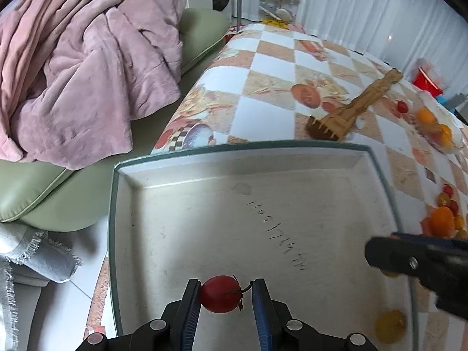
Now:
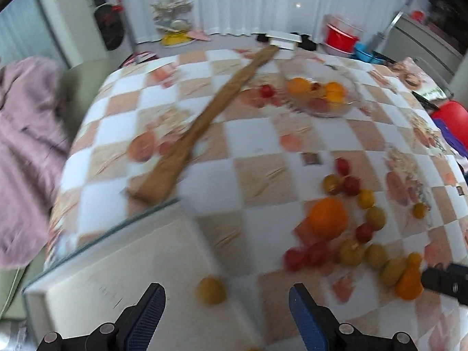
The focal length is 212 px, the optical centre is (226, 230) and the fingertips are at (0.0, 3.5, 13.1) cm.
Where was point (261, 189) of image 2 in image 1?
[403, 179]
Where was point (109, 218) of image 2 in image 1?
[271, 136]
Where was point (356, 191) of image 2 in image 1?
[455, 214]
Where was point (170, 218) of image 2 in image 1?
[345, 163]
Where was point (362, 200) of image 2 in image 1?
[457, 222]
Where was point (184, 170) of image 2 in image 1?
[349, 133]
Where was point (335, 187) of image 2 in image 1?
[446, 203]
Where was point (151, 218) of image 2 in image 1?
[333, 152]
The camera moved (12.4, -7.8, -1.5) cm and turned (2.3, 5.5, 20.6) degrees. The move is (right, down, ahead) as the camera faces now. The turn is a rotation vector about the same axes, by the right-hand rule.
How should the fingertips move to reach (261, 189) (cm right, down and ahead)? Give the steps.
Match in image 1: (403, 179)
Lens distortion: too large to triangulate
Depth by eye ≈ 21.8 cm
Right of the camera ≈ 3.6 cm
Down from the camera ≈ -4.4 cm
From the fingertips = (right, down, depth) - fingertips = (3.6, -4.4, 21.8) - (0.0, 3.5, 13.1) = (3.6, -7.9, 8.7) cm
Between the fingers? no
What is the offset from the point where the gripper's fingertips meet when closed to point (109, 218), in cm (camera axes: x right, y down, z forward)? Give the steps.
Match in image 1: (271, 136)
Lens distortion: too large to triangulate
Depth by eye ≈ 20.8 cm
Right of the camera ≈ -13.0 cm
Down from the camera ≈ -1.3 cm
From the fingertips = (right, down, depth) - fingertips = (-13.0, -1.3, 20.8) - (0.0, 3.5, 13.1) = (-13.0, -4.8, 7.7) cm
Between the fingers? no
